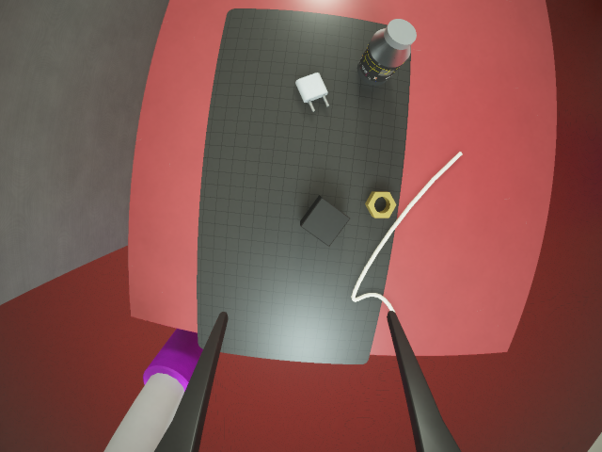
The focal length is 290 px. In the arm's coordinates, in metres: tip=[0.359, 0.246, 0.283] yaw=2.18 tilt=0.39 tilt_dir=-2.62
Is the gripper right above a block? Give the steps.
Block: at (324, 220)
Going straight down, the gripper lands at: (300, 228)
Offset right in the picture ≈ 0.026 m
Offset up in the picture ≈ 0.016 m
Picture right, in the arm's axes = (cos(yaw), sin(yaw)) = (cos(2.18), sin(2.18)) = (-0.572, 0.820)
Picture up, in the arm's axes = (-sin(yaw), cos(yaw)) = (-0.820, -0.572)
Move = offset right × picture right + offset up × picture up = 0.026 × (-0.572, 0.820) + 0.016 × (-0.820, -0.572) = (-0.028, 0.012) m
Goal = tip + move = (0.359, 0.246) + (-0.028, 0.012) = (0.331, 0.258) m
Length of the move = √((-0.028)² + 0.012²) = 0.030 m
Lined up (within 0.02 m)? 0.030 ≥ 0.02, so no
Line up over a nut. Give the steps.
Nut: at (388, 206)
Going straight down, the gripper lands at: (300, 228)
Offset right in the picture ≈ 0.111 m
Offset up in the picture ≈ 0.028 m
Picture right, in the arm's axes = (cos(yaw), sin(yaw)) = (cos(2.18), sin(2.18)) = (-0.572, 0.820)
Picture up, in the arm's axes = (-sin(yaw), cos(yaw)) = (-0.820, -0.572)
Move = offset right × picture right + offset up × picture up = 0.111 × (-0.572, 0.820) + 0.028 × (-0.820, -0.572) = (-0.086, 0.075) m
Goal = tip + move = (0.359, 0.246) + (-0.086, 0.075) = (0.273, 0.321) m
Length of the move = √((-0.086)² + 0.075²) = 0.114 m
Lined up to begin with (within 0.02 m)? 0.114 ≥ 0.02, so no
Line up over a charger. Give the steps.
Charger: at (312, 88)
Going straight down, the gripper lands at: (300, 228)
Offset right in the picture ≈ 0.016 m
Offset up in the picture ≈ 0.174 m
Picture right, in the arm's axes = (cos(yaw), sin(yaw)) = (cos(2.18), sin(2.18)) = (-0.572, 0.820)
Picture up, in the arm's axes = (-sin(yaw), cos(yaw)) = (-0.820, -0.572)
Move = offset right × picture right + offset up × picture up = 0.016 × (-0.572, 0.820) + 0.174 × (-0.820, -0.572) = (-0.152, -0.086) m
Goal = tip + move = (0.359, 0.246) + (-0.152, -0.086) = (0.207, 0.160) m
Length of the move = √((-0.152)² + (-0.086)²) = 0.175 m
Lined up to begin with (within 0.02 m)? 0.175 ≥ 0.02, so no
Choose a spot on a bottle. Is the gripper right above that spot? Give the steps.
Bottle: at (387, 52)
Going straight down, the gripper lands at: (300, 228)
Offset right in the picture ≈ 0.088 m
Offset up in the picture ≈ 0.195 m
Picture right, in the arm's axes = (cos(yaw), sin(yaw)) = (cos(2.18), sin(2.18)) = (-0.572, 0.820)
Picture up, in the arm's axes = (-sin(yaw), cos(yaw)) = (-0.820, -0.572)
Move = offset right × picture right + offset up × picture up = 0.088 × (-0.572, 0.820) + 0.195 × (-0.820, -0.572) = (-0.210, -0.039) m
Goal = tip + move = (0.359, 0.246) + (-0.210, -0.039) = (0.149, 0.207) m
Length of the move = √((-0.210)² + (-0.039)²) = 0.214 m
Lined up (within 0.02 m)? 0.214 ≥ 0.02, so no
